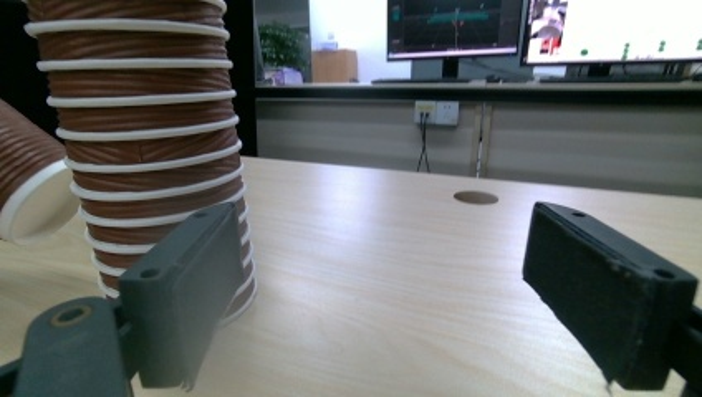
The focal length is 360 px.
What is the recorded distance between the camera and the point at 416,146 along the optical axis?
1483 mm

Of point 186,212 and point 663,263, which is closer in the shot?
point 663,263

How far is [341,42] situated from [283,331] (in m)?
4.69

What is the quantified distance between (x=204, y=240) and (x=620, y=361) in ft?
0.29

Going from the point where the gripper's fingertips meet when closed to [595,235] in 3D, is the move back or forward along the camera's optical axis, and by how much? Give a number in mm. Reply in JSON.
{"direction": "back", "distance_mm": 33}

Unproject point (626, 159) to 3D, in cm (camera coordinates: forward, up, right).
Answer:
(117.4, 12.5, 90.9)

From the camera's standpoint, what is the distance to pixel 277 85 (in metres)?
1.67

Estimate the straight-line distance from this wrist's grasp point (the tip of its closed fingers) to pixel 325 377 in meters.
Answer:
0.10

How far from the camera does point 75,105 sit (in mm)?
153

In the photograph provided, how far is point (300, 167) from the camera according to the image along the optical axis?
1.845 ft

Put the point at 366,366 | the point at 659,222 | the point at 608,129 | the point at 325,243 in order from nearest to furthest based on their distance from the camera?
the point at 366,366 < the point at 325,243 < the point at 659,222 < the point at 608,129

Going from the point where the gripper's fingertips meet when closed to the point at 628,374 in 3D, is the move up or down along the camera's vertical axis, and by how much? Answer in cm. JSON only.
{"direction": "down", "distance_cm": 2.8}

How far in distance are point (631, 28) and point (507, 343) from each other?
158.5cm

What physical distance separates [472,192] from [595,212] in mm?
126

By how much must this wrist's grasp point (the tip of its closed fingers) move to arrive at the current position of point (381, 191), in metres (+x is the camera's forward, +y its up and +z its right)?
(0.334, 0.015, 0.030)

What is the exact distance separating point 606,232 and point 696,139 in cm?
141.7

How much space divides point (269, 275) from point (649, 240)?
0.33 m

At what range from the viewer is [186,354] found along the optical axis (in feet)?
0.22

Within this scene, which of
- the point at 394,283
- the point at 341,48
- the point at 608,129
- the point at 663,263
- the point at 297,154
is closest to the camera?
the point at 663,263

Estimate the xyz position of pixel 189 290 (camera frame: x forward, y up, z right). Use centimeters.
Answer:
(6.9, -1.8, -3.1)

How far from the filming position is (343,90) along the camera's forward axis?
1486 mm

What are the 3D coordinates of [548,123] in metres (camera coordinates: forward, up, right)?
(1.248, 0.260, 0.691)

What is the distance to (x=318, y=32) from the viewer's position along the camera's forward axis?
15.005ft

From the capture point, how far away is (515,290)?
235mm

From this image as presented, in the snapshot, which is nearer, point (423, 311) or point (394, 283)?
point (423, 311)

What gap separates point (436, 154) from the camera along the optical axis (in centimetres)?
146.6

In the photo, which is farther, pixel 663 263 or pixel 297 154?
pixel 297 154
